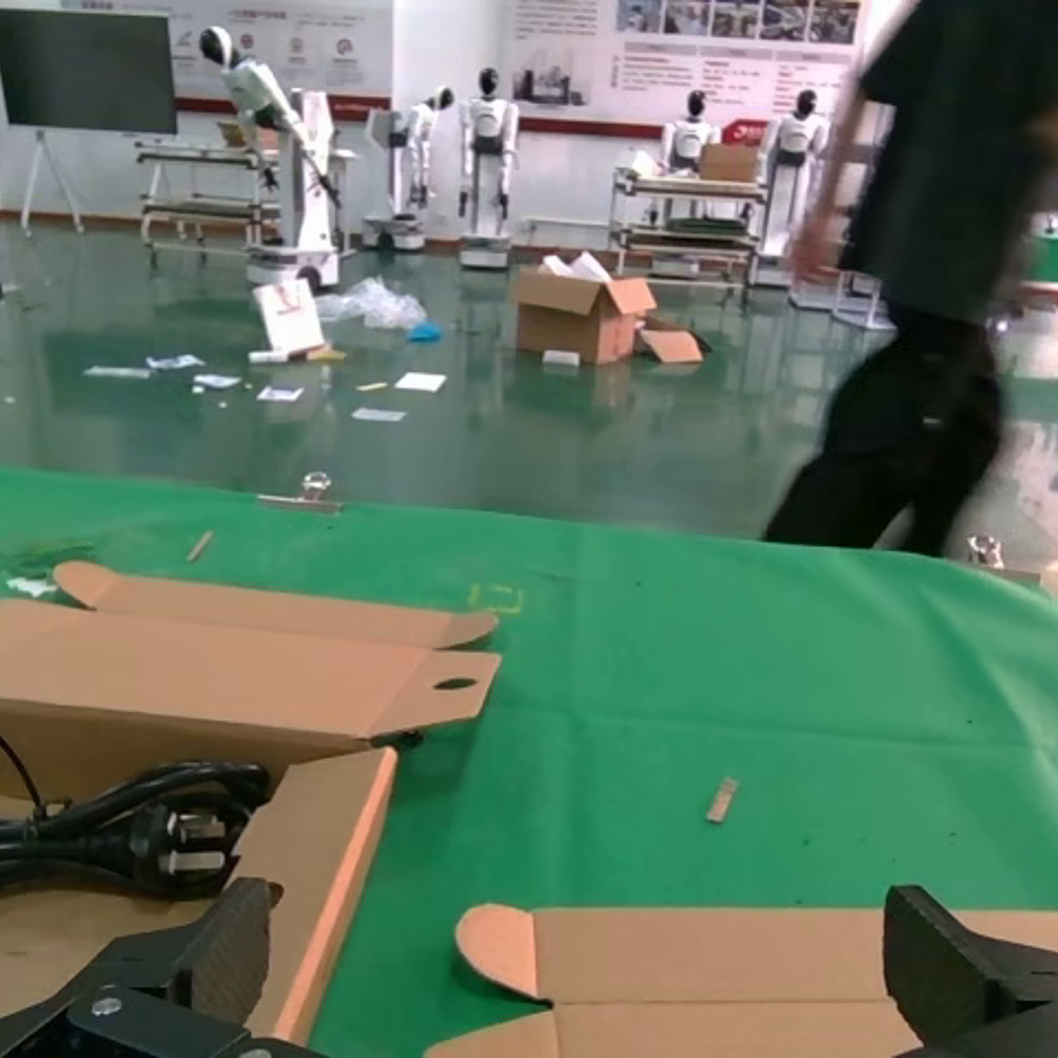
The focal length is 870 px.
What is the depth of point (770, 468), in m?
3.186
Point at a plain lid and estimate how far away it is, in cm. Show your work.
Position in the image: (155, 596)
Opposite edges: (55, 582), (486, 636)
Size in pixels = sqrt((486 - 55)**2 + (636 - 582)**2) = 434 px
True size ~ 29.4 cm
Depth = focal length * true size / size in pixels = 870 * 29.4 / 434 = 58.9 cm
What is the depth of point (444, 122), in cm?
576.5
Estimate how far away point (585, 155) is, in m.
5.768
